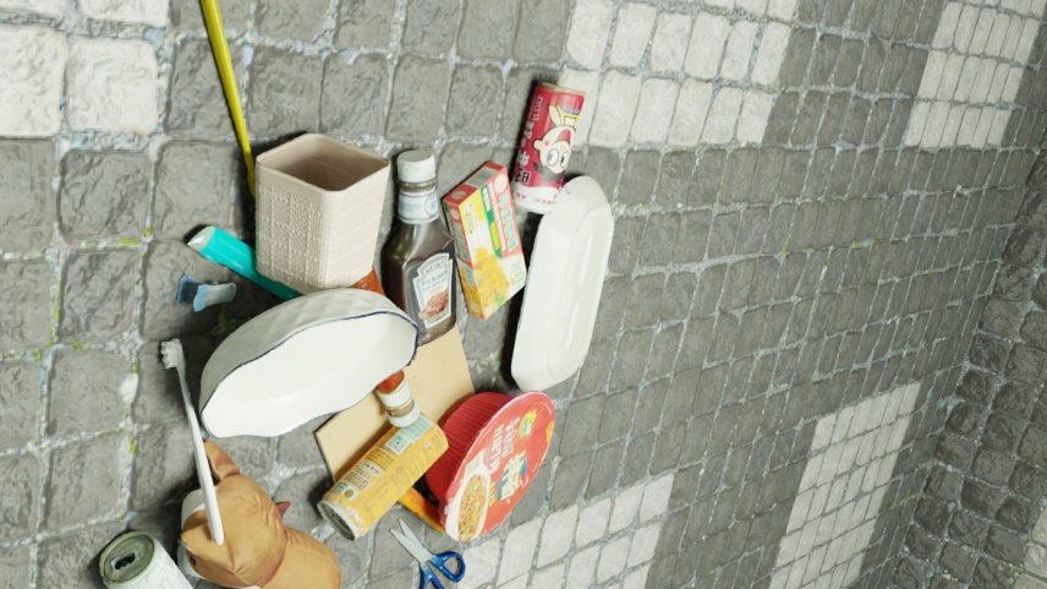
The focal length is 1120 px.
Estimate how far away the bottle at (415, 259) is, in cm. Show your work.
Opposite edges: (411, 149), (421, 345)
True size ≈ 19.5 cm
Apparent size = sqrt((421 - 411)^2 + (345 - 149)^2) = 196 px
Depth = focal length * true size / apparent size = 1120 * 19.5 / 196 = 111.4 cm
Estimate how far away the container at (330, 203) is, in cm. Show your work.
Opposite edges: (313, 133), (313, 292)
True size ≈ 13.7 cm
Apparent size = 292 - 133 = 159 px
Depth = focal length * true size / apparent size = 1120 * 13.7 / 159 = 96.5 cm
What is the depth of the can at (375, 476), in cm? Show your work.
Opposite edges: (435, 423), (333, 526)
True size ≈ 15.1 cm
Apparent size = sqrt((435 - 333)^2 + (526 - 423)^2) = 145 px
Depth = focal length * true size / apparent size = 1120 * 15.1 / 145 = 116.6 cm
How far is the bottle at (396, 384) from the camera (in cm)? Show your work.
Opposite edges: (360, 279), (406, 426)
True size ≈ 15.2 cm
Apparent size = sqrt((406 - 360)^2 + (426 - 279)^2) = 154 px
Depth = focal length * true size / apparent size = 1120 * 15.2 / 154 = 110.5 cm
